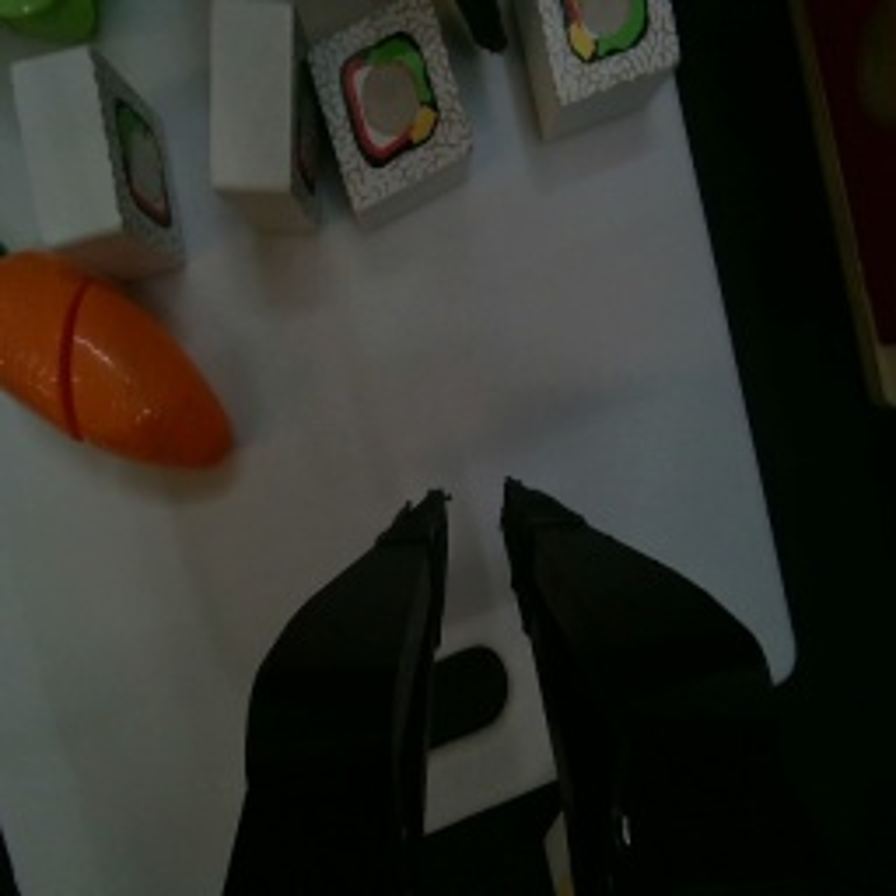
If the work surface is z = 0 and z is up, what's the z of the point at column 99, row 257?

about 2.3 cm

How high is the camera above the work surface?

about 19.2 cm

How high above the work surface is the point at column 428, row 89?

about 2.3 cm

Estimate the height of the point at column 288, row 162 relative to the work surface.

about 3.7 cm

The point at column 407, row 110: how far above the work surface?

about 2.3 cm

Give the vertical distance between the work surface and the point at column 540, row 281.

about 0.0 cm

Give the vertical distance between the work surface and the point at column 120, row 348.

about 2.6 cm

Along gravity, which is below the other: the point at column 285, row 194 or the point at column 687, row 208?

the point at column 687, row 208

